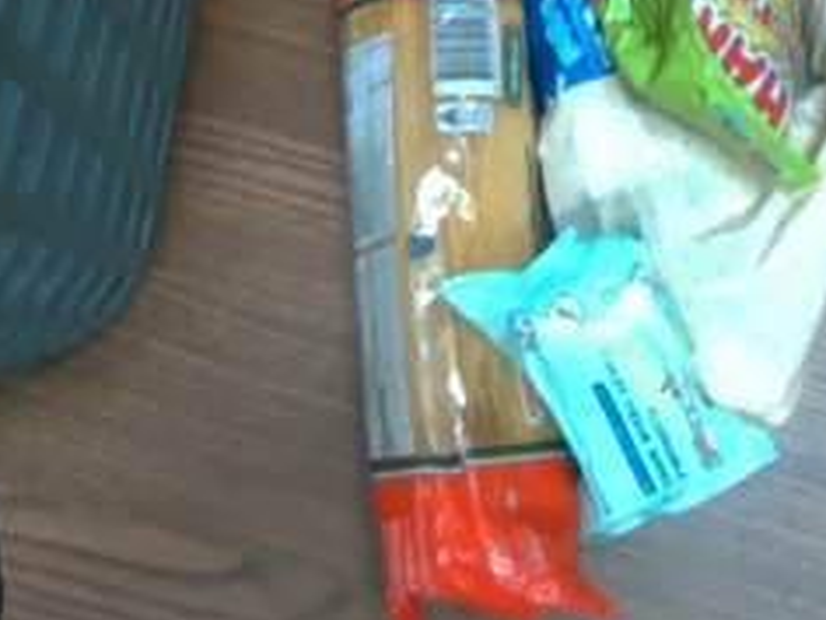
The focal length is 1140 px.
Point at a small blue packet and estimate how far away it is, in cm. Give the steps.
Pixel: (582, 313)
Endpoints: (540, 255), (692, 507)
Span in pixels = sqrt((692 - 540)^2 + (507 - 255)^2) = 294 px
True span ≈ 10.5 cm
Distance from the camera = focal length * true span / span in pixels = 1140 * 10.5 / 294 = 40.7 cm
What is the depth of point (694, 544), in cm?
43.8
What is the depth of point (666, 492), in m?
0.402
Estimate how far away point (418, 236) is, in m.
0.414
